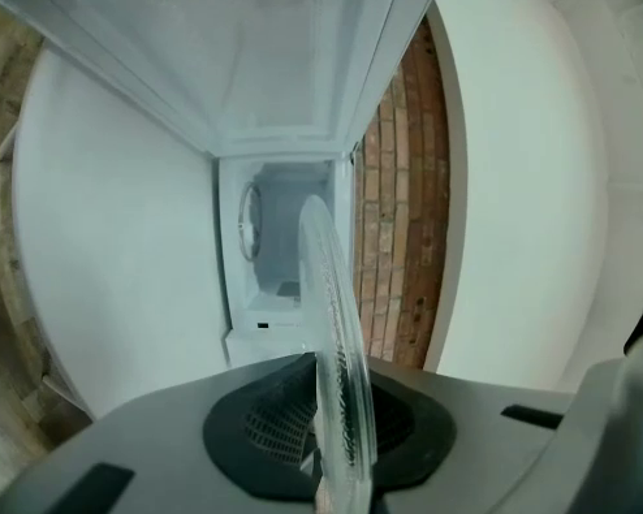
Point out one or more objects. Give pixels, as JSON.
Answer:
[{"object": "plate", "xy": [332, 312]}]

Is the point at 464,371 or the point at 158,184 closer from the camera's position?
the point at 158,184

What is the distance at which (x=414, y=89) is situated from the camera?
1.981ft

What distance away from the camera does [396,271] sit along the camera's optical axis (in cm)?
73.5

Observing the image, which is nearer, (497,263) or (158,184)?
(158,184)

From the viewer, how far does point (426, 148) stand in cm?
65.5

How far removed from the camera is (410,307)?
774 mm

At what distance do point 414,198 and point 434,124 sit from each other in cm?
32.9

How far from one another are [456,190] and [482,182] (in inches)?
4.16

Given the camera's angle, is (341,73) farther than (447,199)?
No

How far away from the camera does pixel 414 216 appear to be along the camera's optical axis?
70.2 cm

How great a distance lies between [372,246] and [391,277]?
0.15 metres

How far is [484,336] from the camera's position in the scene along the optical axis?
0.69m

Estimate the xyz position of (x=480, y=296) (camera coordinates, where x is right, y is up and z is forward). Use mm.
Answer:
(620, -154, 643)

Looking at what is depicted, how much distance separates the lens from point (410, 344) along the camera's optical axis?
81.2 cm

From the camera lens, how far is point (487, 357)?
2.369 feet

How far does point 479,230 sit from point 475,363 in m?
0.62

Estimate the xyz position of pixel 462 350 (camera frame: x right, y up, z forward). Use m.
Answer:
(0.598, -0.397, 0.690)
